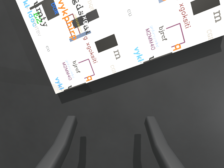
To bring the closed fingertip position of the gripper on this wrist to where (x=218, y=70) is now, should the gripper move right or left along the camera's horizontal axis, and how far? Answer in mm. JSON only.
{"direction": "right", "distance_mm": 138}

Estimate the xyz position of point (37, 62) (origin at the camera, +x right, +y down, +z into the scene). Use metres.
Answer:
(-0.117, -0.033, 0.170)

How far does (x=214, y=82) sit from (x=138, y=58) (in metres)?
0.107

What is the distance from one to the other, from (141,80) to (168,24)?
72 mm

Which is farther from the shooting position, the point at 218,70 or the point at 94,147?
the point at 94,147

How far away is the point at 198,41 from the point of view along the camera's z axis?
121 mm

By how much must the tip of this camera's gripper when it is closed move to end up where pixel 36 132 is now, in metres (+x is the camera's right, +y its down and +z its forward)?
(-0.132, 0.046, 0.073)

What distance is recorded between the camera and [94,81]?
0.164 m

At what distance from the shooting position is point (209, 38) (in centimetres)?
11.9

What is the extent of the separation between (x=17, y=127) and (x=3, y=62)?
0.115 metres

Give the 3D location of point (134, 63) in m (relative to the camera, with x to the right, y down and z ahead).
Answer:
(0.028, -0.025, 0.133)

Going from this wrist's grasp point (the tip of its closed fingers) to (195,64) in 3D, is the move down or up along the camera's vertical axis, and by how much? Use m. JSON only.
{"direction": "up", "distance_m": 0.066}

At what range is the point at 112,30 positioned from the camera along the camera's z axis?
5.12 inches

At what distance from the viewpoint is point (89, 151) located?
7.32 inches

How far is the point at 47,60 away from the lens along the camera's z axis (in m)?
0.147

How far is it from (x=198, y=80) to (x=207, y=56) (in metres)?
0.031

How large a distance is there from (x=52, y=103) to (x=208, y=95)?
23.1 cm

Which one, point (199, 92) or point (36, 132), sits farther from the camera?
point (36, 132)

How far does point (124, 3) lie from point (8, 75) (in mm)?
207

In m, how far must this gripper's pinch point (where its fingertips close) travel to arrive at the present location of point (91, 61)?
0.076

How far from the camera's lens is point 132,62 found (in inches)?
5.25

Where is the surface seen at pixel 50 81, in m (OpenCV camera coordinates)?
(-0.085, -0.004, 0.151)

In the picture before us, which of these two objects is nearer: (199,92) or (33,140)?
(199,92)

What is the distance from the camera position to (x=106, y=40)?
0.133 metres

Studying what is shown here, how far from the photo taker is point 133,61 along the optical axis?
0.133m
